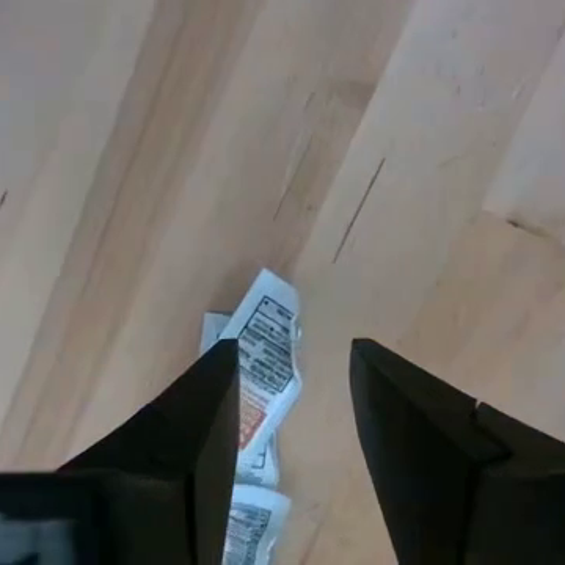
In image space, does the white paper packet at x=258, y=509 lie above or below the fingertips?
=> below
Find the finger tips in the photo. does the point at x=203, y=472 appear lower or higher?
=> lower
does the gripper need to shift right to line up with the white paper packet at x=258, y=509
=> no
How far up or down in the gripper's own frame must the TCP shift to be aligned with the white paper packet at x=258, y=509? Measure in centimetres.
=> 8 centimetres down
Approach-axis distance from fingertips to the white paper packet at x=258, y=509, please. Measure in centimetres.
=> 4 centimetres
